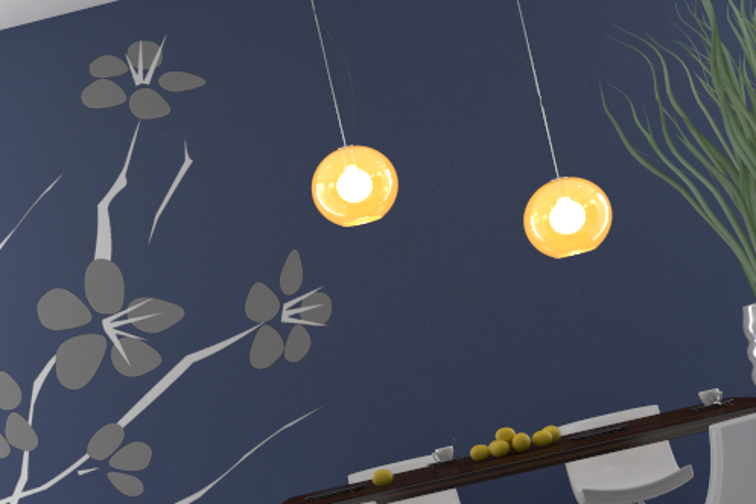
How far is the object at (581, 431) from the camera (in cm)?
545.9
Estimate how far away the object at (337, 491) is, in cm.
555.5
